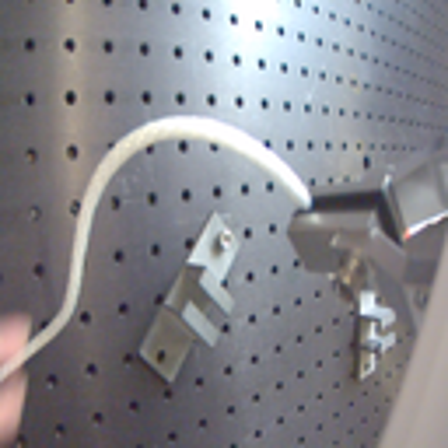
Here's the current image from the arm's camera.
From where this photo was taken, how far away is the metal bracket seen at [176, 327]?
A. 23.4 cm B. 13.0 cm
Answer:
A
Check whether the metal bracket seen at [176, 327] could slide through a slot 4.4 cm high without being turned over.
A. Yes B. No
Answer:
A
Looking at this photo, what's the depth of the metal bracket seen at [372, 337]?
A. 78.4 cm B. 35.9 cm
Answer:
B
